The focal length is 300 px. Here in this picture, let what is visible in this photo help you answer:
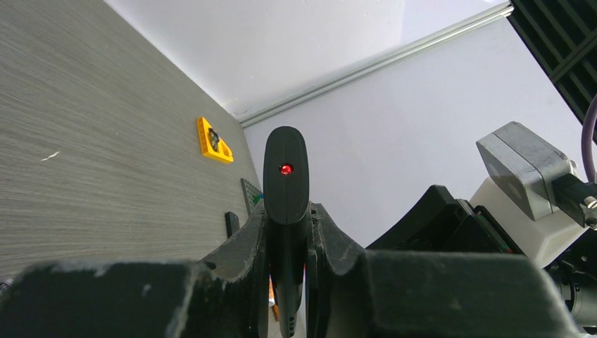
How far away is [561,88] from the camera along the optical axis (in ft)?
7.632

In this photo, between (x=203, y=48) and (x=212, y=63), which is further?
(x=212, y=63)

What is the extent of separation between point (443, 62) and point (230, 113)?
70.6cm

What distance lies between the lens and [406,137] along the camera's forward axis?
0.938m

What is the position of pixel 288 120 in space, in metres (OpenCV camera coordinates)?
(-0.035, -0.171, 1.047)

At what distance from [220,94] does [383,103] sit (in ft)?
1.675

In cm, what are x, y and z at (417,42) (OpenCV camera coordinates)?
(38.3, -41.1, 97.6)

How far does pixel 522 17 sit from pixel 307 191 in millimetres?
3223

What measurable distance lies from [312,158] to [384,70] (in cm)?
37.6

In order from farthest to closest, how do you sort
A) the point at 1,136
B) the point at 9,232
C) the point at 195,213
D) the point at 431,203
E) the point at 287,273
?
the point at 195,213, the point at 1,136, the point at 9,232, the point at 431,203, the point at 287,273

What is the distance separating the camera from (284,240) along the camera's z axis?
3.83 inches

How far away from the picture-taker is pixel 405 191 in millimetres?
901

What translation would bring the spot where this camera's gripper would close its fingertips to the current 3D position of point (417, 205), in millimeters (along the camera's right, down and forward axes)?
(88, 7, 67)

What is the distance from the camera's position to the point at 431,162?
2.960 feet

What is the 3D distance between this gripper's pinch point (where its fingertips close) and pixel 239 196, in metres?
0.622

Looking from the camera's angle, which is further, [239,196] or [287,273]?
[239,196]

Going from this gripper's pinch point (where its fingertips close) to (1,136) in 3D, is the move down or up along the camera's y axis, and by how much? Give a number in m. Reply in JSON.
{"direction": "up", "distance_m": 0.047}

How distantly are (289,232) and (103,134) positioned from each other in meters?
0.380

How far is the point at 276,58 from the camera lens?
2.753 feet

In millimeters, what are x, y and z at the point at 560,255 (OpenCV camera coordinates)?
(182, 60, 208)

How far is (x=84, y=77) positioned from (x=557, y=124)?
1.109 metres

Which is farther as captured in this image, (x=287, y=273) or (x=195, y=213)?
(x=195, y=213)

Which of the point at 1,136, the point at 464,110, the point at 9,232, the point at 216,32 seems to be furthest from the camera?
the point at 464,110

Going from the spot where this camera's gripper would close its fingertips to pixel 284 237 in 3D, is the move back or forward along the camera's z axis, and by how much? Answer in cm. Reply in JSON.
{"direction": "back", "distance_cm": 5.3}

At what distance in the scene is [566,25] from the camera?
6.883ft

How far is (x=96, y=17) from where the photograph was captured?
463 millimetres

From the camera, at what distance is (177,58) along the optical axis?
708 mm
